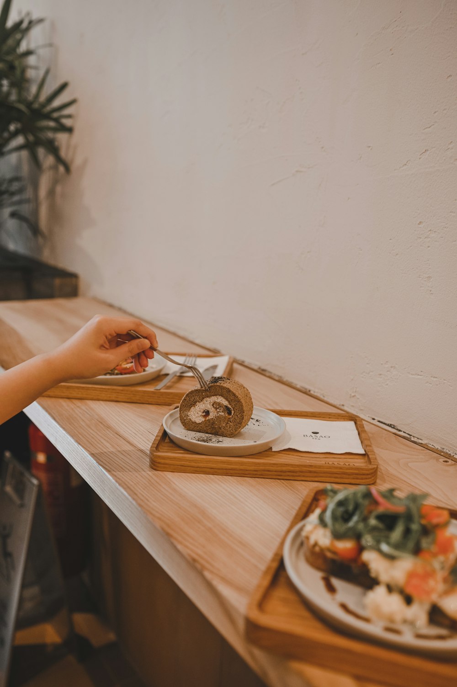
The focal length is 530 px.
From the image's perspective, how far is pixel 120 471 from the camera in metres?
0.89

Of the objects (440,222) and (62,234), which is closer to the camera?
(440,222)

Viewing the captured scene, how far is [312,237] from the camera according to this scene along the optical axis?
1329 mm

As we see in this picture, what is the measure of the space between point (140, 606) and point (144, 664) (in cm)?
20

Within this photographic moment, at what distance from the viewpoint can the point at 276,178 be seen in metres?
1.42

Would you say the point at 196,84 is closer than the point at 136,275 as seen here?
Yes

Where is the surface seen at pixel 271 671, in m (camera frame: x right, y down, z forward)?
(0.05, 0.35, 0.56)

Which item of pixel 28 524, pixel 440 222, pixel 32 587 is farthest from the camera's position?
pixel 32 587

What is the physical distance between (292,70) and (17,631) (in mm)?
1882

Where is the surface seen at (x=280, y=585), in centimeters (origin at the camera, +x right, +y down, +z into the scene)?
(6, 28, 62)

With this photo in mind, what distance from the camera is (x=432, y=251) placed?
106 centimetres

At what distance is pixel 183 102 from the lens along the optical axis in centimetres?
174

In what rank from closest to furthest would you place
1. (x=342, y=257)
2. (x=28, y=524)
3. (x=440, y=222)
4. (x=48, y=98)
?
(x=440, y=222)
(x=342, y=257)
(x=28, y=524)
(x=48, y=98)

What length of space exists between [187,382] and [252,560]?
69 centimetres

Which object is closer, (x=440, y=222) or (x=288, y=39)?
(x=440, y=222)

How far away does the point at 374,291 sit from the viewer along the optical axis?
1187 mm

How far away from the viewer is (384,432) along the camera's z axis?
117 centimetres

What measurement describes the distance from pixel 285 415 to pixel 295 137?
2.35ft

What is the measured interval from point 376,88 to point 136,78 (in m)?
1.17

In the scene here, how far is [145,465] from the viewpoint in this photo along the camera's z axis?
0.91 meters

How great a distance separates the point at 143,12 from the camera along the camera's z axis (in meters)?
1.88

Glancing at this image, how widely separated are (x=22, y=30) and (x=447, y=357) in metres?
2.63

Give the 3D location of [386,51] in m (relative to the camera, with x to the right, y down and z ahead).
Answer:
(0.33, -0.61, 1.09)
